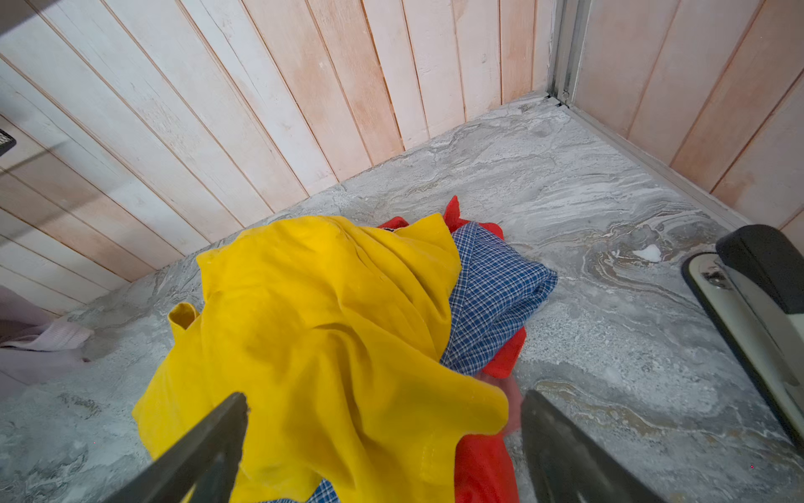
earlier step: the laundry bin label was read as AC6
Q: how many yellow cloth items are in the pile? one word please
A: one
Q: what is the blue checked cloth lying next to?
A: it's next to the yellow cloth, partly tucked under it, with some red fabric around it.
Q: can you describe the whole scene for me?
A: a pile of crumpled fabric, with yellow on top and blue checked and red pieces showing beneath, sits on a grey marbled surface. pale wooden-looking panels run along the back and the right side. dark gripper fingers show at the bottom, and a black and silvery object is at the right edge.
Q: The spot at (x=478, y=470) within 0.1 m of the fingers' ends? Answer yes or no.
A: no
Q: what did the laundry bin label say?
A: the laundry bin label said AC6.
